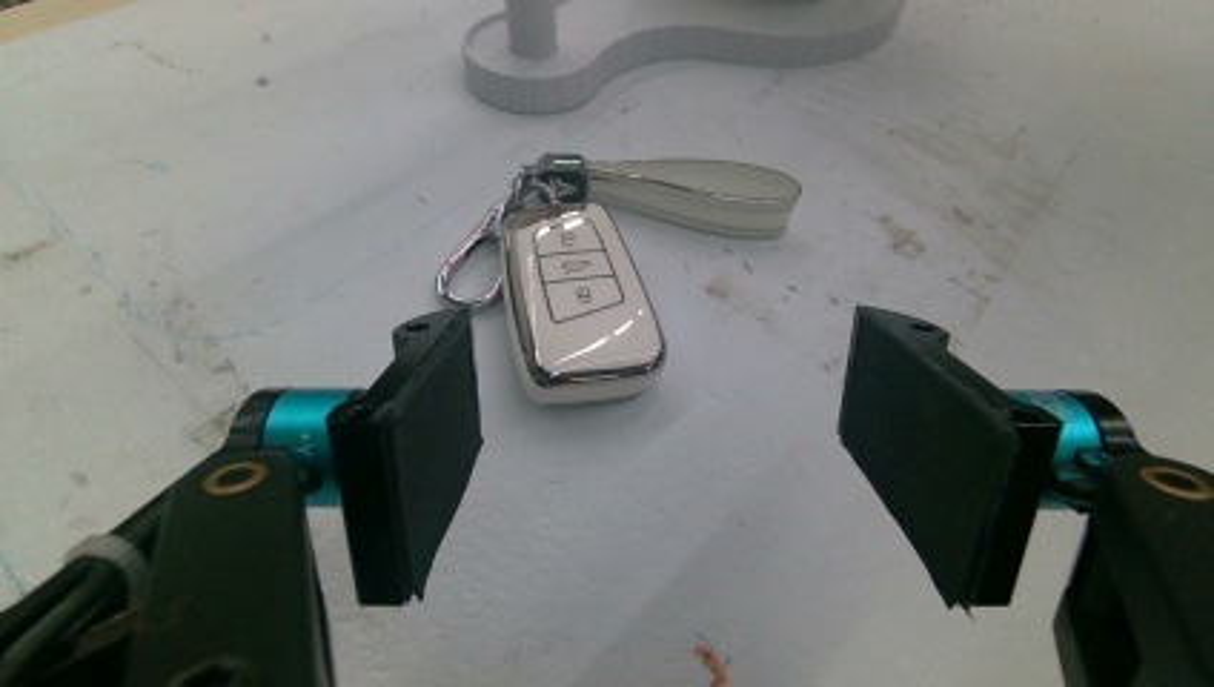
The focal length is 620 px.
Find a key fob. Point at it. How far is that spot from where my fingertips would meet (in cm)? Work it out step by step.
Where the fingertips would meet: pixel (660, 384), depth ≈ 11.4 cm
Key fob: pixel (582, 322), depth ≈ 17.0 cm
Ahead = object depth − fingertip depth = 17.0 − 11.4 = 5.6 cm
Right of the fingertips ≈ -1.6 cm
Down from the fingertips ≈ -1.3 cm
Straight-line distance = √(ahead² + right² + down²) = √(5.6² + (-1.6)² + (-1.3)²) = 6.0 cm
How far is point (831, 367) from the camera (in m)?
0.189
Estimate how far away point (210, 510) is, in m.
0.063
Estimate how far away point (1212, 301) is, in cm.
21.6
